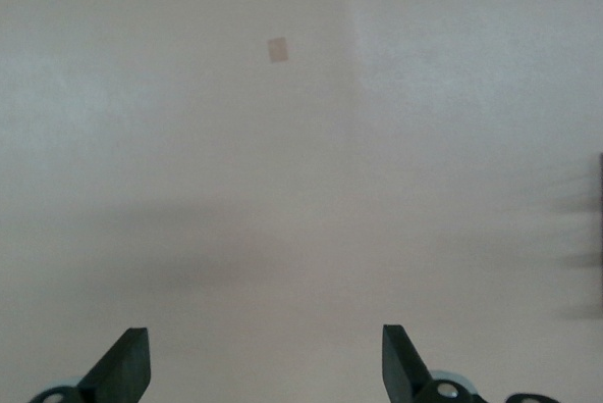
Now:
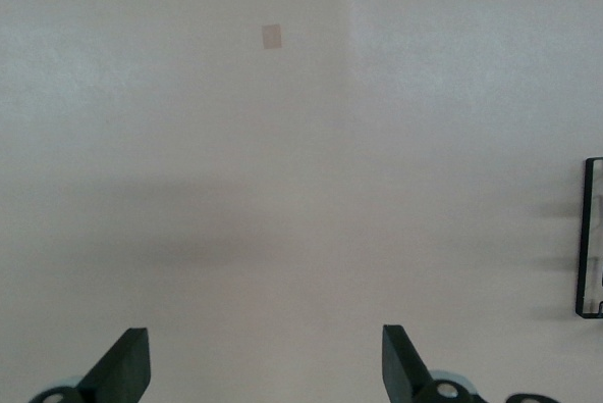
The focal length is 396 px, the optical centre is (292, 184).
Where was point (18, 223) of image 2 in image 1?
[33, 253]
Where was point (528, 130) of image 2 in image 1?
[541, 126]
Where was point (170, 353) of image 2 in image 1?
[192, 376]
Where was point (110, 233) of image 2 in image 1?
[126, 256]
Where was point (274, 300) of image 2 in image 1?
[295, 315]
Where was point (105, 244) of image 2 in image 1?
[121, 268]
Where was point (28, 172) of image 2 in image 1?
[40, 201]
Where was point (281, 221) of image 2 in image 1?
[298, 234]
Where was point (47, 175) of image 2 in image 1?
[60, 203]
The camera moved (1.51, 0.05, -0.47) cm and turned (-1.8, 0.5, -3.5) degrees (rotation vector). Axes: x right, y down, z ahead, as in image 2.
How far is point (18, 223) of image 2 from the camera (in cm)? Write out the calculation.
In image 1: (33, 253)
Lens distortion: small
Corrected for the turn = (33, 253) rotated by (1.8, -0.5, 3.5) degrees = (26, 225)
Disparity in x = 26 − 18 = 8 px, too small to triangulate
Depth ≈ 57.6 cm
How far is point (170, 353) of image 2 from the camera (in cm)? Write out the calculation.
In image 1: (192, 376)
Lens distortion: small
Corrected for the turn = (192, 376) rotated by (1.8, -0.5, 3.5) degrees = (179, 355)
Disparity in x = 179 − 170 = 9 px, too small to triangulate
Depth ≈ 60.0 cm
